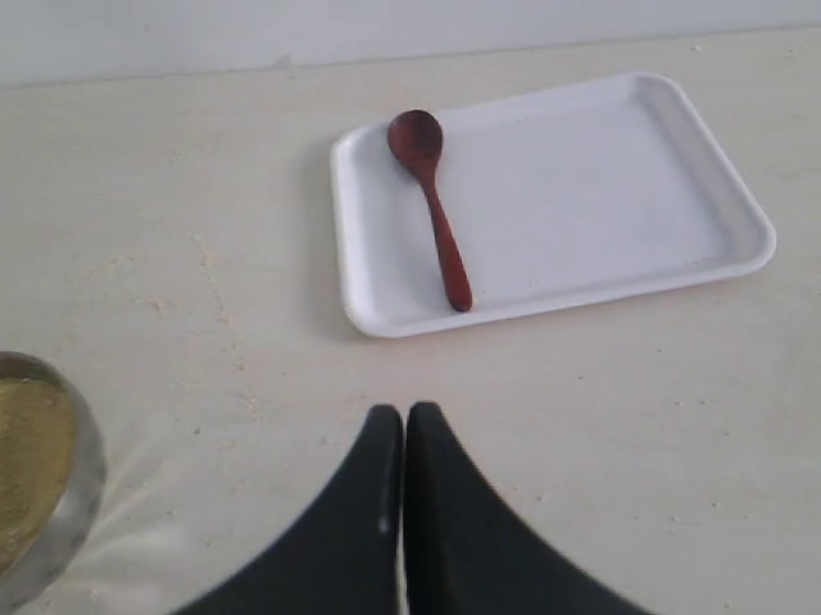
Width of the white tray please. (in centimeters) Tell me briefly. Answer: 26.2 cm or so.
